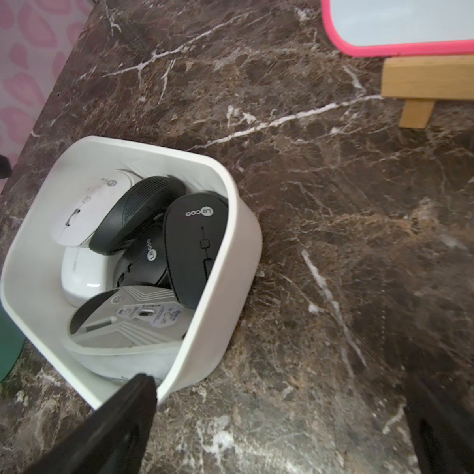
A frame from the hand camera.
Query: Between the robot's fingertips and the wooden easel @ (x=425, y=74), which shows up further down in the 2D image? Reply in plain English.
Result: In the 2D image, the robot's fingertips appear further down.
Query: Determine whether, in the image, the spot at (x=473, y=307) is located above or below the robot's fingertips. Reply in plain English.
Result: The spot at (x=473, y=307) appears above the robot's fingertips in the image.
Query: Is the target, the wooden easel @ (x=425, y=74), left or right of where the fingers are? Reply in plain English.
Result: Relative to the gripper, the wooden easel @ (x=425, y=74) is on the right.
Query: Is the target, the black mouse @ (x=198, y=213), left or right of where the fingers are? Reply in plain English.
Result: Relative to the gripper, the black mouse @ (x=198, y=213) is on the left.
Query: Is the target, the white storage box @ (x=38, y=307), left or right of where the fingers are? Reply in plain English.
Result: Relative to the gripper, the white storage box @ (x=38, y=307) is on the left.
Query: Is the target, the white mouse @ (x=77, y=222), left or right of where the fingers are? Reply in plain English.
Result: Relative to the gripper, the white mouse @ (x=77, y=222) is on the left.
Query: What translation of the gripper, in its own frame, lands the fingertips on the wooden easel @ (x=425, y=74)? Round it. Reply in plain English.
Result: In the end effector's own frame, reaching the wooden easel @ (x=425, y=74) takes a move of 8 centimetres right, 10 centimetres up and 11 centimetres forward.
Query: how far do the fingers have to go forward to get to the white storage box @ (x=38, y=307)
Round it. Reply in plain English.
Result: The forward offset of the white storage box @ (x=38, y=307) from the gripper's fingertips along the gripper's pointing direction is 13 centimetres.
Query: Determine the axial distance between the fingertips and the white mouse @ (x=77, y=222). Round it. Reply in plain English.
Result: Along the gripper's pointing direction, the white mouse @ (x=77, y=222) lies ahead of the fingertips by 16 centimetres.
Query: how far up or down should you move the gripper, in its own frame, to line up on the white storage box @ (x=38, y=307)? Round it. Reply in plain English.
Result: The gripper's vertical error to the white storage box @ (x=38, y=307), expressed in its own frame, is 8 centimetres down.
